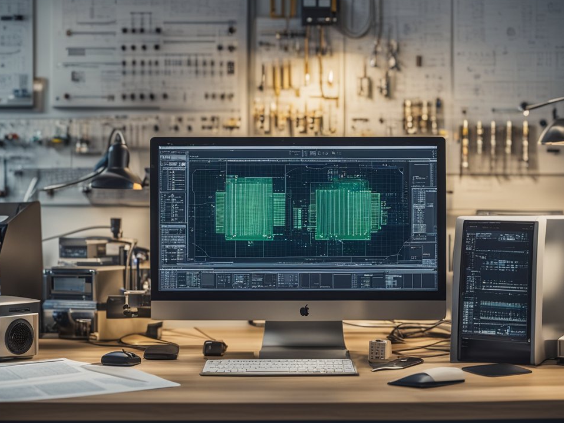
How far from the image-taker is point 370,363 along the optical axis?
1.62 meters

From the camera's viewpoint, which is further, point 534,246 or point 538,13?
point 538,13

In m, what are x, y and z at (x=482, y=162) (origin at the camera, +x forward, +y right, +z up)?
(2.45, 0.82, 0.20)

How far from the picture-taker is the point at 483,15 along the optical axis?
245cm

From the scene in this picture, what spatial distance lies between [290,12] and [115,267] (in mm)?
1257

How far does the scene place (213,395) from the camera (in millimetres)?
1297

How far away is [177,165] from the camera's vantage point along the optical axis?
1.68 meters

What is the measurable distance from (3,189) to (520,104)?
2170mm

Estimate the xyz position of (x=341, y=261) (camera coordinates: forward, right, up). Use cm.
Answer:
(168, 17, -14)

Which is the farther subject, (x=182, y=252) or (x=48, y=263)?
(x=48, y=263)

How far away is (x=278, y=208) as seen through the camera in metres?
1.69

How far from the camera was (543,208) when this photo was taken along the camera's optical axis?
245cm

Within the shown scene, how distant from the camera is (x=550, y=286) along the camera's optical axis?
164 cm

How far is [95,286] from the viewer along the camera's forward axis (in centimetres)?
192

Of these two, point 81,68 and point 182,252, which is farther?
point 81,68

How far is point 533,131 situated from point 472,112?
27 cm

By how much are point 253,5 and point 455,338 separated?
5.10 ft

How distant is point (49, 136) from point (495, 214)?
5.80 ft

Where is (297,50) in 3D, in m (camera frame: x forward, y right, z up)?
(2.42, 0.06, 0.67)

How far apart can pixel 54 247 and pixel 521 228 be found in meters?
1.76

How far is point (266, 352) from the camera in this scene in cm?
165
